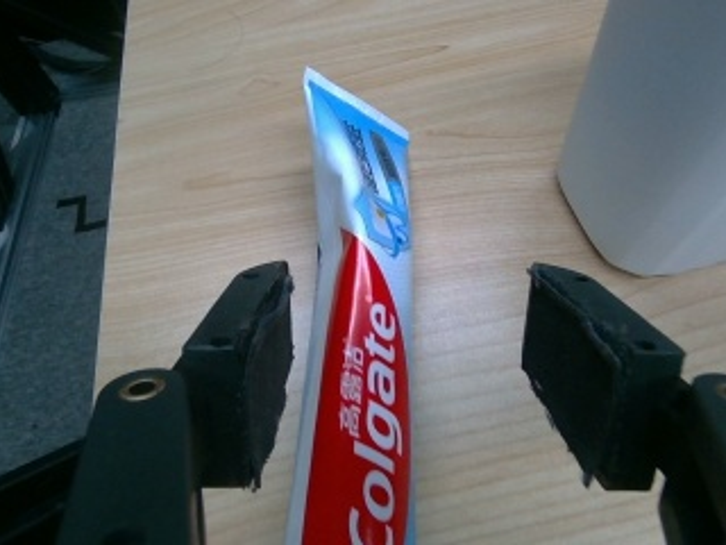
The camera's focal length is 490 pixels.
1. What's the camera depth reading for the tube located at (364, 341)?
about 14.5 cm
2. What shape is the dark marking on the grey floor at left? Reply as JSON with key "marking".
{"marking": "zigzag"}
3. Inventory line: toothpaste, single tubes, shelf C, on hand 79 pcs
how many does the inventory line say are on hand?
The inventory line lists 79 pcs on hand.
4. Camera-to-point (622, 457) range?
about 7.4 cm
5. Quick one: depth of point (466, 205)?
about 21.2 cm
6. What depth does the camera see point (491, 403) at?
about 17.2 cm
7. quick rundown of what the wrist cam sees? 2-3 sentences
A toothpaste tube lies on a light wood surface between two black gripper fingers. A plain white or pale grey object with rounded edges stands at the upper right. Past the left edge of the surface there's grey floor and some dark equipment.
